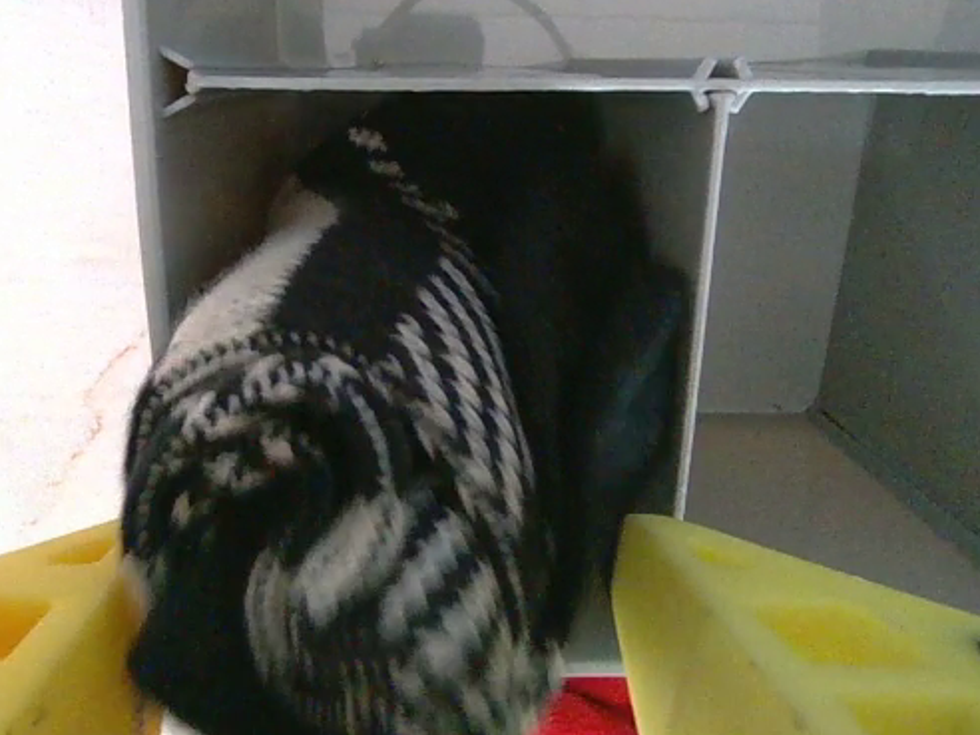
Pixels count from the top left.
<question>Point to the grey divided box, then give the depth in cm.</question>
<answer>(136, 96), 8 cm</answer>
